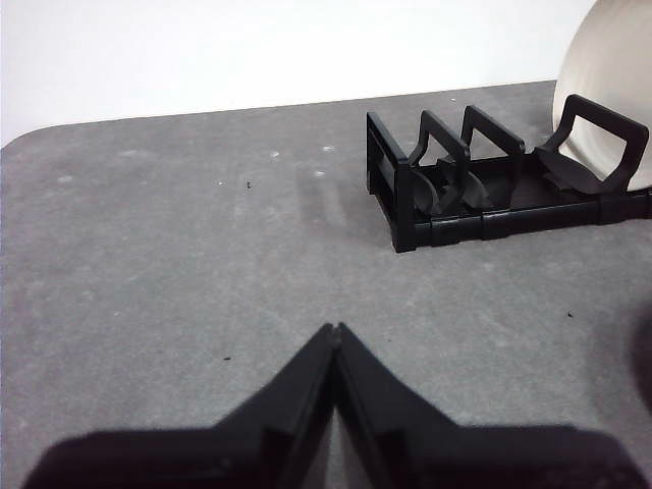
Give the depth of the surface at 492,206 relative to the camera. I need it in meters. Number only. 0.377
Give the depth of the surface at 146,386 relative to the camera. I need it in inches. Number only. 10.7
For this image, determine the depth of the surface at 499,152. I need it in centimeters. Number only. 52.8
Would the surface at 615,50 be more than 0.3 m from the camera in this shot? Yes
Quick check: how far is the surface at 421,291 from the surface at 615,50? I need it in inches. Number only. 12.1
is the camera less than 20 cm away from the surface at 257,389 No
